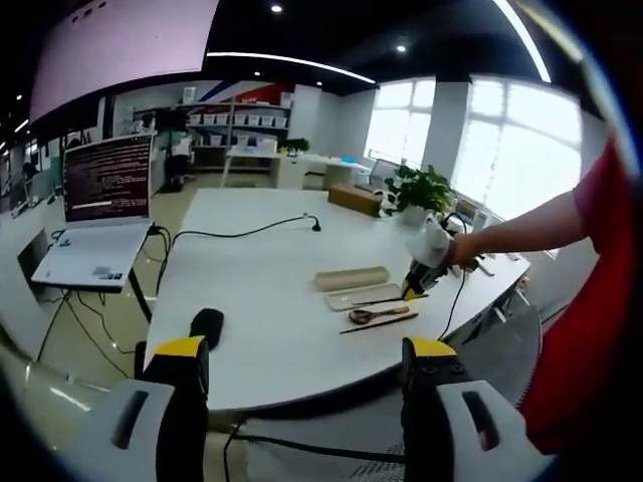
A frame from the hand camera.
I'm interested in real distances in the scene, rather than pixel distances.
The Euclidean distance from point (368, 417) to point (368, 283) measures 0.4 m.
Relative to the camera, point (368, 417) sits at a depth of 0.3 m.
Of point (368, 283) and point (161, 257), the lower depth value goes to point (368, 283).
